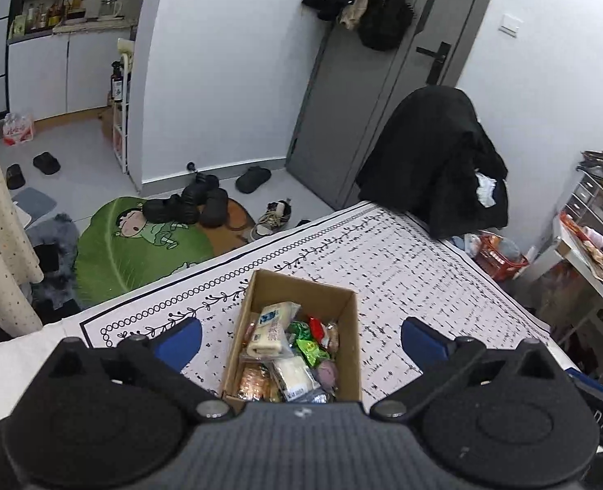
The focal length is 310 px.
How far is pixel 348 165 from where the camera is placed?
152.6 centimetres

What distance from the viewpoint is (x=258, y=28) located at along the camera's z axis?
1113mm

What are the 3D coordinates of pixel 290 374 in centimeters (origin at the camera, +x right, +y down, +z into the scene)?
(-1.4, 16.2, 35.7)

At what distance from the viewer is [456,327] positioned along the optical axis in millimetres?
557

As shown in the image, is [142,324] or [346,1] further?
[346,1]

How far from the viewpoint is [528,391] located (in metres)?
0.053

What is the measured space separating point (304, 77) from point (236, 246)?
39.31 inches

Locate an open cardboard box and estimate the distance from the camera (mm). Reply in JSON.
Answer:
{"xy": [301, 302], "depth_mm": 455}

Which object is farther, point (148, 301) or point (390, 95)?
point (390, 95)

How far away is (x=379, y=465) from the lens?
4.3cm

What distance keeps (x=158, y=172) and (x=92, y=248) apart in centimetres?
49.9

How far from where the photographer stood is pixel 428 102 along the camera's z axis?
73.0cm

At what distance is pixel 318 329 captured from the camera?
0.439 meters

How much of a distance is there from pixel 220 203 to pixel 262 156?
50.8cm

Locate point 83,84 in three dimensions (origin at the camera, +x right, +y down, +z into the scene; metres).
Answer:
(-1.594, -1.175, 1.558)

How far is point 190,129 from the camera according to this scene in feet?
4.168

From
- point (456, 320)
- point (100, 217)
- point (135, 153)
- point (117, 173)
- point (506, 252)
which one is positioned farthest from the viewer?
point (117, 173)

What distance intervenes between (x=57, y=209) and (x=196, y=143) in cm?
75.5

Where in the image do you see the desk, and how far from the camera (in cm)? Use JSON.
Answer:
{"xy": [408, 260], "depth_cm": 67.9}
